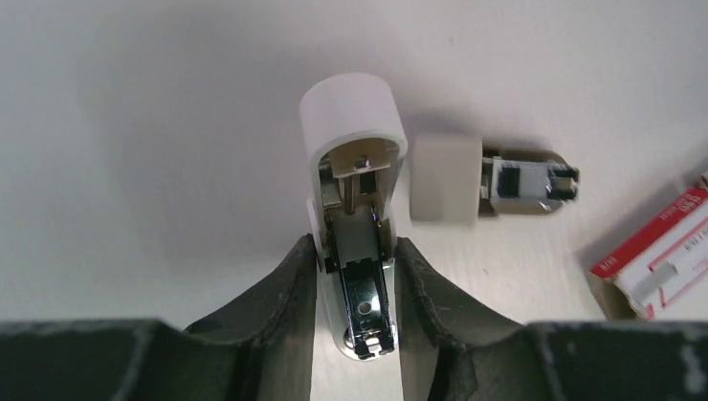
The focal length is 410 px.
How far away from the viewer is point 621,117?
183 mm

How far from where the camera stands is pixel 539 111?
0.564 feet

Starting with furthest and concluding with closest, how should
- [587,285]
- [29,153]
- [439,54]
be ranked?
[587,285], [439,54], [29,153]

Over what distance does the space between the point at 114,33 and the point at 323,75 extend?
0.07 m

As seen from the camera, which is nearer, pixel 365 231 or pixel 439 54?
pixel 365 231

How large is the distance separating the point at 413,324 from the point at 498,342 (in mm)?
43

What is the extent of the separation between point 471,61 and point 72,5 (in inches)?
5.43

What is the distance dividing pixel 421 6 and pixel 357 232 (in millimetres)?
90

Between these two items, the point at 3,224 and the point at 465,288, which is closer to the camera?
the point at 3,224

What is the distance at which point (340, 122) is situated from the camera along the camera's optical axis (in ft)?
0.32

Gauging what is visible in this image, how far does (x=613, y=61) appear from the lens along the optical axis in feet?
0.59

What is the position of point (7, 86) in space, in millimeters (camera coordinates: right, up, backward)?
(-105, 34, -126)

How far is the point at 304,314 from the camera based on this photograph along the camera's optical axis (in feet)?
0.27

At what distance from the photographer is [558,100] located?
17.4 centimetres

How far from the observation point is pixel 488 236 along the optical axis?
171mm

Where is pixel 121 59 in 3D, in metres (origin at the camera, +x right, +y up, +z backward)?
(-0.074, 0.045, -0.133)

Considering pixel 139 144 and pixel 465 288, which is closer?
pixel 139 144

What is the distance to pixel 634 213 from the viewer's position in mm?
190

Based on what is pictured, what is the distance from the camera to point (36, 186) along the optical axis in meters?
0.13

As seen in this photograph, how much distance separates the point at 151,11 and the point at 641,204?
0.716 feet

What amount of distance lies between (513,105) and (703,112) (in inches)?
4.23

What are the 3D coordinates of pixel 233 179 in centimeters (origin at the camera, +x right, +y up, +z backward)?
(-4.2, 0.7, -14.5)

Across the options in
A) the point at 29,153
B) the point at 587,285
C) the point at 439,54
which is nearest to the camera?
the point at 29,153
